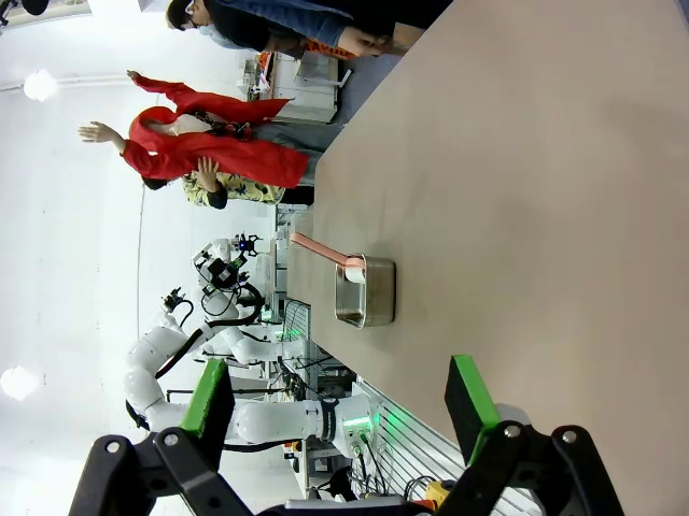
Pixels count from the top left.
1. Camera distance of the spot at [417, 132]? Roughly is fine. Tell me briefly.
The distance between the lens and the spot at [417, 132] is 57 centimetres.
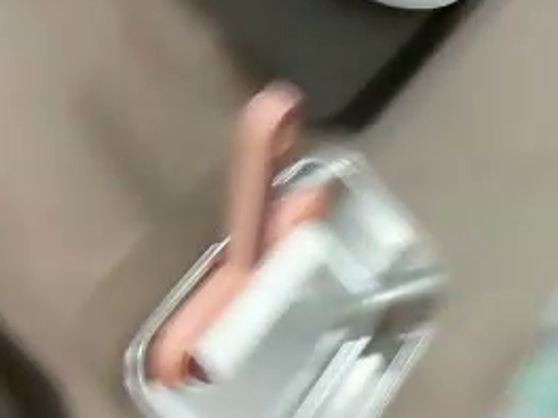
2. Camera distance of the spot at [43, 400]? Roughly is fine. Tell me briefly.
The distance between the lens and the spot at [43, 400] is 37 centimetres.
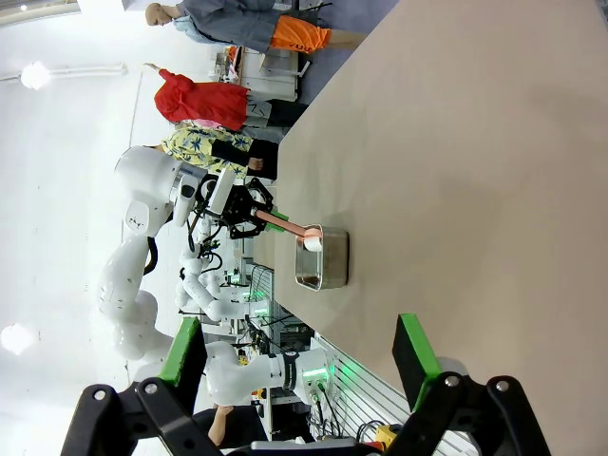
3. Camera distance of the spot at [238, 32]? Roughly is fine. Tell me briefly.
The distance between the lens and the spot at [238, 32] is 189 centimetres.
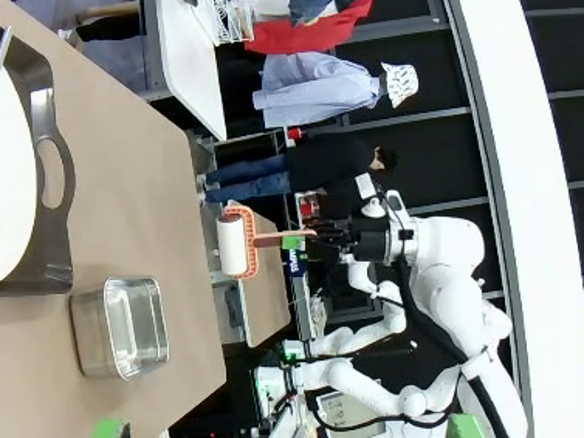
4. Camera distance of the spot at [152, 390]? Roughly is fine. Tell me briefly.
The distance between the lens and the spot at [152, 390] is 82 centimetres.
